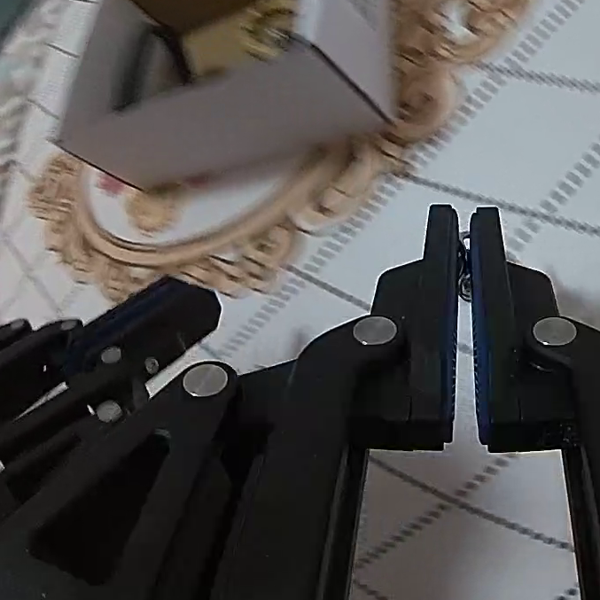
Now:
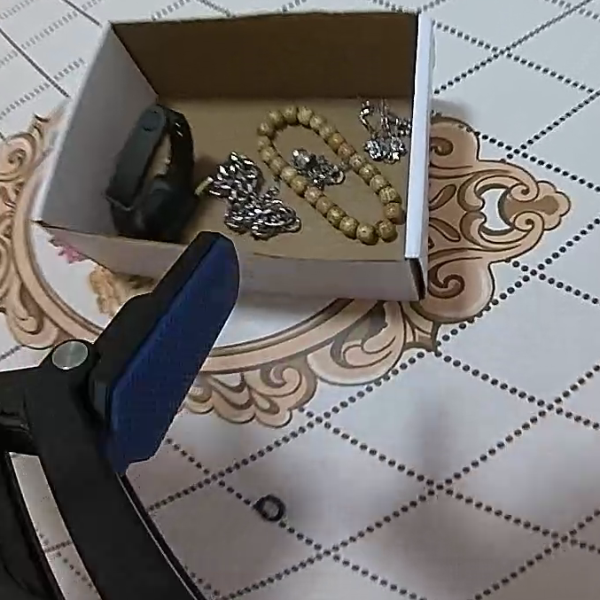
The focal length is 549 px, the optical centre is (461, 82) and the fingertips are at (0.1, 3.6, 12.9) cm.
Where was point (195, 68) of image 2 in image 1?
out of view
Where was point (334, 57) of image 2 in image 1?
out of view
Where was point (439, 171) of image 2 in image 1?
[404, 6]
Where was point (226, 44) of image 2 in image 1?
out of view
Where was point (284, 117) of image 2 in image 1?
[262, 9]
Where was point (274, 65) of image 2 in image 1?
out of view
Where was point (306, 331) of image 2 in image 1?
[289, 189]
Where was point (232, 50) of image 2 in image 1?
out of view
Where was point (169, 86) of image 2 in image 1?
[177, 23]
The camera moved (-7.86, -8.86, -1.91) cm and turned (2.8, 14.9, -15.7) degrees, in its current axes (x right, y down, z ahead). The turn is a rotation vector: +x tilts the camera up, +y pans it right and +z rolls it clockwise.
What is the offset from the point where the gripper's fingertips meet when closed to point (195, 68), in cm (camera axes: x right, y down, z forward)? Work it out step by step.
In image 1: out of view, so can't triangulate
Estimated depth ≈ 28.1 cm
Right of the camera ≈ -14.9 cm
Down from the camera ≈ -0.7 cm
Offset = (right, down, depth) − fingertips = (-14.9, -0.7, 28.1) − (0.1, 3.6, 12.9) = (-15.0, -4.3, 15.2) cm
Between the fingers? no
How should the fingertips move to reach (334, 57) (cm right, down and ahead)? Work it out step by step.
In image 1: out of view, so can't triangulate
Estimated depth ≈ 27.8 cm
Right of the camera ≈ -6.6 cm
Down from the camera ≈ -1.3 cm
Offset = (right, down, depth) − fingertips = (-6.6, -1.3, 27.8) − (0.1, 3.6, 12.9) = (-6.7, -4.9, 14.9) cm
Between the fingers? no
